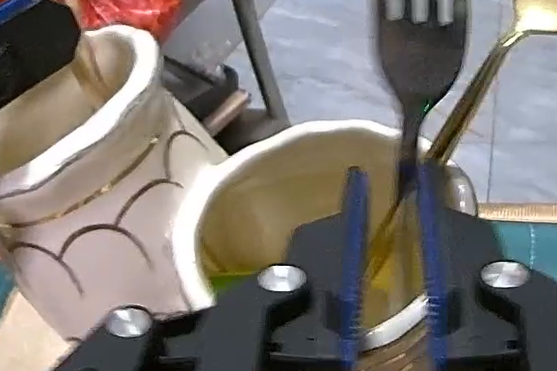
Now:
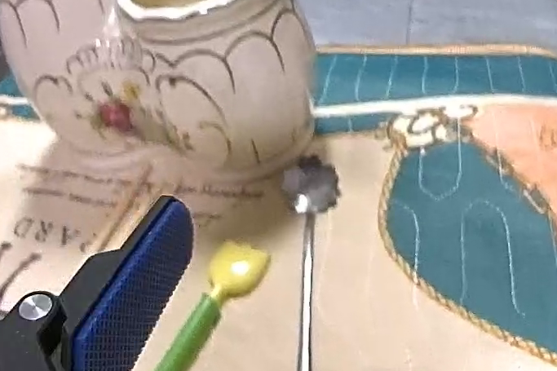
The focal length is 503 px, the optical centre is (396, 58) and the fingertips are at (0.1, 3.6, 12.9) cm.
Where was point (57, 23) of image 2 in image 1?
[79, 287]
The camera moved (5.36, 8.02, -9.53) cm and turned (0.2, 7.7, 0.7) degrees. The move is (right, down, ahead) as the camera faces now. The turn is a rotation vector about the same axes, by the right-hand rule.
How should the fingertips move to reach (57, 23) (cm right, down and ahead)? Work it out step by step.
Match in image 1: (79, 287)
Lens distortion: too large to triangulate
Depth ≈ 19.1 cm
Right of the camera ≈ -15.4 cm
Down from the camera ≈ -1.6 cm
Offset = (right, down, depth) - fingertips = (-15.4, -1.6, 19.1) - (0.1, 3.6, 12.9) = (-15.5, -5.2, 6.2) cm
Between the fingers? no
